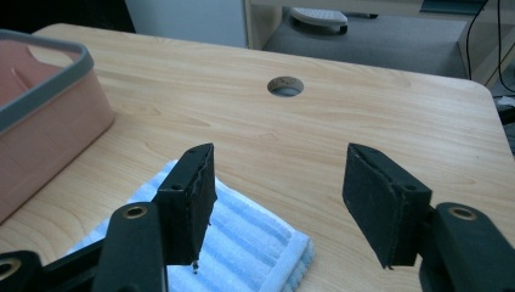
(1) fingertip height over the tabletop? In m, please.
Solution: 0.123 meters
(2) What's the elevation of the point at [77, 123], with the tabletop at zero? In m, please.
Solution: 0.035 meters
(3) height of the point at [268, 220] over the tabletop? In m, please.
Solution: 0.023 meters
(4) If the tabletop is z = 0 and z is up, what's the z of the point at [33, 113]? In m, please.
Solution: 0.072 meters
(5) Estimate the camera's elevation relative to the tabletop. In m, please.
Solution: 0.209 meters
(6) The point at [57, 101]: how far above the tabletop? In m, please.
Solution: 0.068 meters
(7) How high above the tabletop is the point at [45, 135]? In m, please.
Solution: 0.047 meters
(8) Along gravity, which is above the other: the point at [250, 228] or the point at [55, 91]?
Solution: The point at [55, 91]
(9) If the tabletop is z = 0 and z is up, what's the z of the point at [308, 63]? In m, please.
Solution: 0.000 meters
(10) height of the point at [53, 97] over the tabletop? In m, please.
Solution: 0.074 meters
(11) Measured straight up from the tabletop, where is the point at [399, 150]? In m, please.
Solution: 0.000 meters
